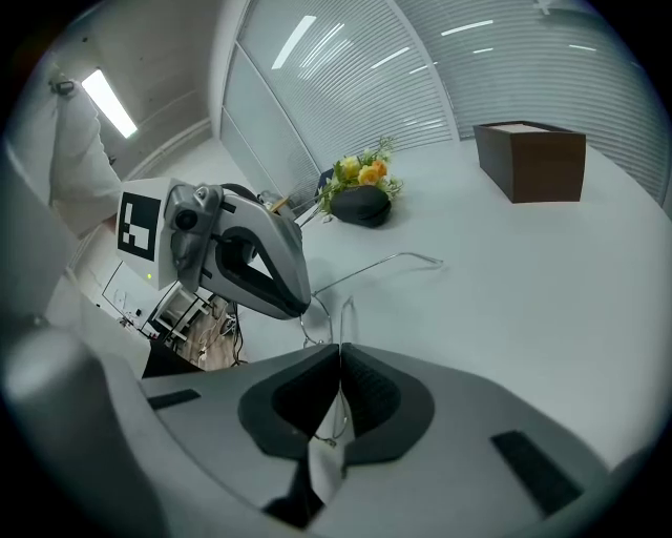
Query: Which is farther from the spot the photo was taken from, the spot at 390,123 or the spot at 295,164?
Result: The spot at 295,164.
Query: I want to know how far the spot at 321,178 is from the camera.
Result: It's about 49.0 in away.
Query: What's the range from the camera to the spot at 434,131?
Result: The camera is 21.4 in from the spot at 434,131.
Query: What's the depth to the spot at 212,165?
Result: Maybe 90.2 in.
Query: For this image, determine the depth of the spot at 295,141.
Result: 46.8 in.
